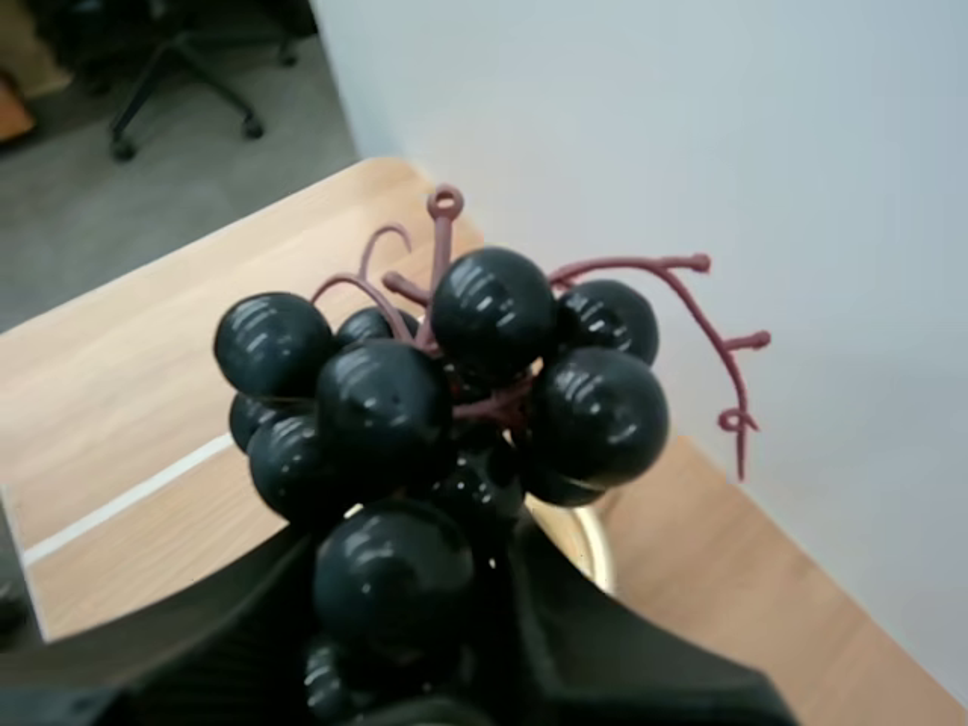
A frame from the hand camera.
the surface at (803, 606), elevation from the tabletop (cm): 0.0
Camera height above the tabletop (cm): 41.7
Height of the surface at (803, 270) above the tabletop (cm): 19.5
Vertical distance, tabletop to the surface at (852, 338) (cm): 18.0
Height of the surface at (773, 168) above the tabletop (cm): 23.4
